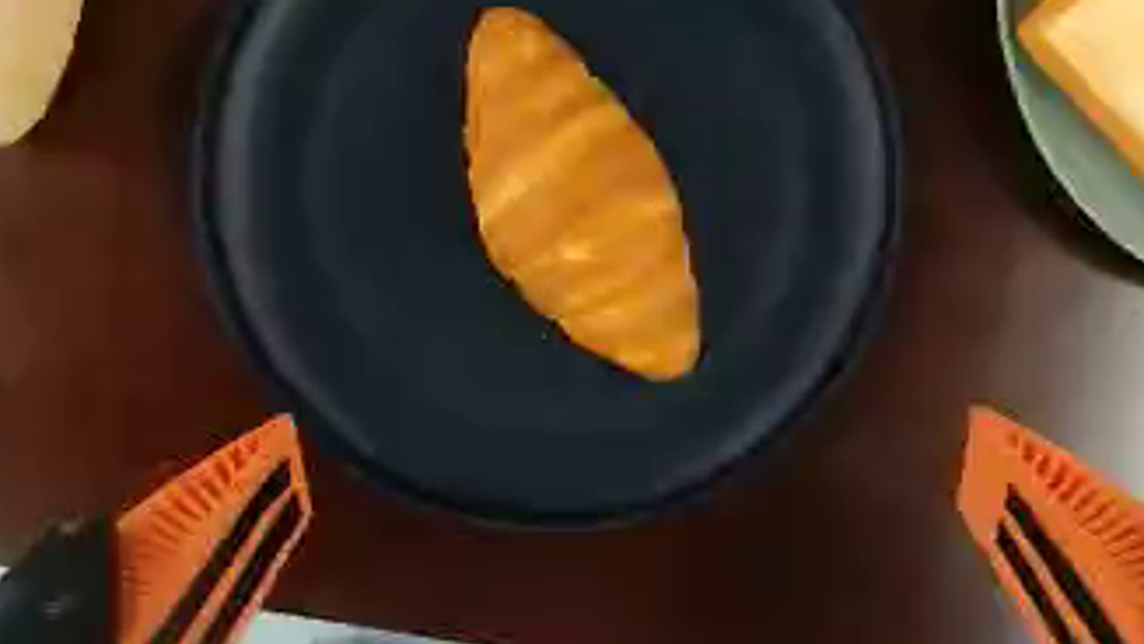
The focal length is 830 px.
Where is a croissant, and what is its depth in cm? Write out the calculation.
Location: (582, 197)
Edges: (479, 18), (659, 378)
Size in the image = √((659 − 479)² + (378 − 18)²) = 402 px
Actual size ≈ 14.2 cm
Depth = focal length × actual size ÷ size in the image = 830 × 14.2 ÷ 402 = 29.3 cm
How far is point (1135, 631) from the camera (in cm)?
11.9
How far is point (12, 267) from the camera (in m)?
0.303
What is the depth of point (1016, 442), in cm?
16.2
